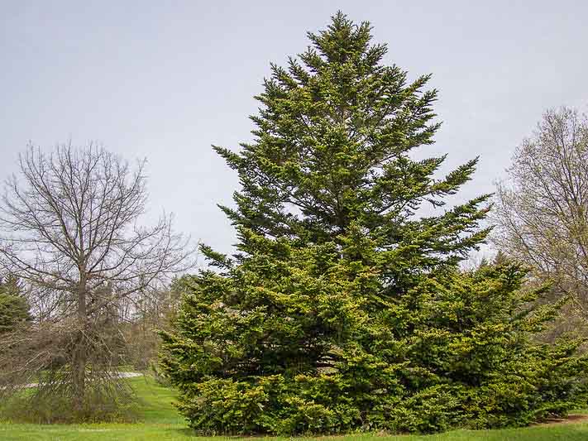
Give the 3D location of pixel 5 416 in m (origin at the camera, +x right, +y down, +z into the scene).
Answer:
(-10.39, 7.05, 17.48)

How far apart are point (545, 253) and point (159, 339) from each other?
16.5 m

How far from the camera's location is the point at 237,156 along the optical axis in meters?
14.4

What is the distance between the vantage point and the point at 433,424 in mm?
10822

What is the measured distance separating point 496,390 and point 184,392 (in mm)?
7649

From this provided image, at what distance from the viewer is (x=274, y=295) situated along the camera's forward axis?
11121 millimetres

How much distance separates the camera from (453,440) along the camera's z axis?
9315 mm

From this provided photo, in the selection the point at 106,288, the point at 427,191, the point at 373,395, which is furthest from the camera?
the point at 106,288

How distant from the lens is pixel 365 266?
1239 centimetres

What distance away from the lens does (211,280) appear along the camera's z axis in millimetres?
12130

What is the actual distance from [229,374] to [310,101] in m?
8.02

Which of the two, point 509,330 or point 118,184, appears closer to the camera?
point 509,330

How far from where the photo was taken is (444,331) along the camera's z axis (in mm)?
11042

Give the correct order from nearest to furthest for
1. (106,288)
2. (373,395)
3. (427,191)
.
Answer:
1. (373,395)
2. (427,191)
3. (106,288)

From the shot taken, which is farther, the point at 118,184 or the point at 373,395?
the point at 118,184

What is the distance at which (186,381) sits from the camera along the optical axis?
1230cm

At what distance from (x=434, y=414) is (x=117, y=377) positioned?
12.2m

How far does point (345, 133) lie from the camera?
12.8 m

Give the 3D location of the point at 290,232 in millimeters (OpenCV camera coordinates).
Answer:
(-95, 338, 14059)

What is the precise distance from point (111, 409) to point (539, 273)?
17392 millimetres

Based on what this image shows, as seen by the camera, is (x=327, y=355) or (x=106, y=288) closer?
(x=327, y=355)

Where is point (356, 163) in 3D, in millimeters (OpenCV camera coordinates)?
(1768, -1626, 13623)

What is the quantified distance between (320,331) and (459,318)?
137 inches
